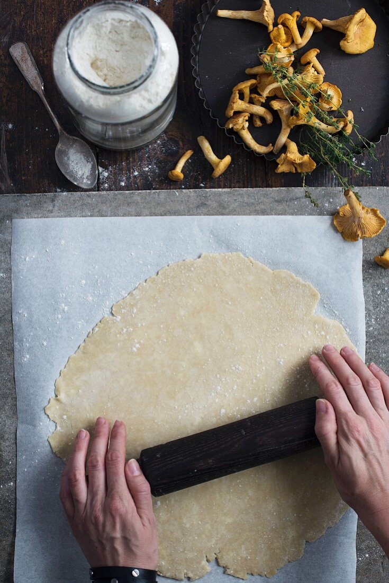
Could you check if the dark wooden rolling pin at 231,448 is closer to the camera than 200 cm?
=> Yes.
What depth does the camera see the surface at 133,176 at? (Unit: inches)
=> 32.2 in.
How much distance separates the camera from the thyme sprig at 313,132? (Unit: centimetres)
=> 78.9 cm.
